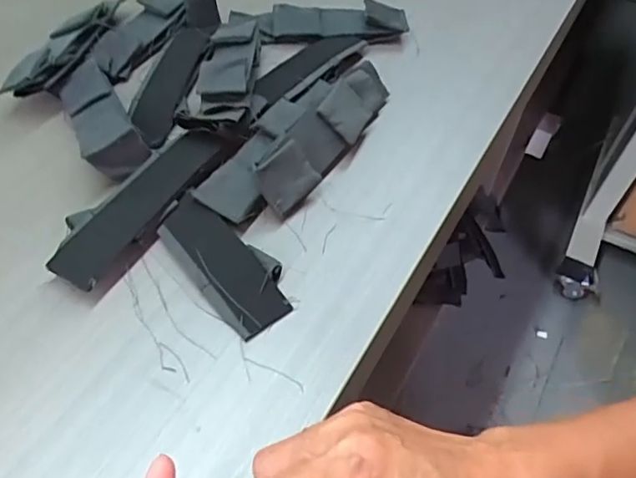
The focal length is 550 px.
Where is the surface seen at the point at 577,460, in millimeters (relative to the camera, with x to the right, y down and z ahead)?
(128, 109, 271)

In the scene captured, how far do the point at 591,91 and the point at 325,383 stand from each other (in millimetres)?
1222

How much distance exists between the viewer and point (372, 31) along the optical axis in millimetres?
591

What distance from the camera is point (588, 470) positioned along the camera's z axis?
0.266m

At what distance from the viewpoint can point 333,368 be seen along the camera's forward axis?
37.8 centimetres

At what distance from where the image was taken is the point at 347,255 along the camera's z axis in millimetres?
436

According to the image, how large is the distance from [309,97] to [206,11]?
0.535 feet

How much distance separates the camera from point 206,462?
336mm

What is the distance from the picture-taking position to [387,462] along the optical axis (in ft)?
0.800

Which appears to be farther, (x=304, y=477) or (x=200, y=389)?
(x=200, y=389)

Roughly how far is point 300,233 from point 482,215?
74.6 cm

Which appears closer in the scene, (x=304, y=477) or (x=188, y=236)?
(x=304, y=477)

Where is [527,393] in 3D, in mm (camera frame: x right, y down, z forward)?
(423, 310, 1107)

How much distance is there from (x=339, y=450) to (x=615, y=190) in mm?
1126

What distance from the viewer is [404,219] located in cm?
46.4

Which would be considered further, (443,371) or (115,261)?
(443,371)

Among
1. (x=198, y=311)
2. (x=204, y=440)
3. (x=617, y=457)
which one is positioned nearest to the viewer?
(x=617, y=457)

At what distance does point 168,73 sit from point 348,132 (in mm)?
200

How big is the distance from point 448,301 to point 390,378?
0.721ft

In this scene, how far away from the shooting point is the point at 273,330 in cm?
39.1

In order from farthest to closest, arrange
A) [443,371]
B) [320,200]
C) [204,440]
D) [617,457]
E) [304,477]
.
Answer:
[443,371] > [320,200] > [204,440] > [617,457] > [304,477]

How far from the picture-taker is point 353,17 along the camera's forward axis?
0.603 meters

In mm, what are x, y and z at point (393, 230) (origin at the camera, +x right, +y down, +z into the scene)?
(63, -7, 456)
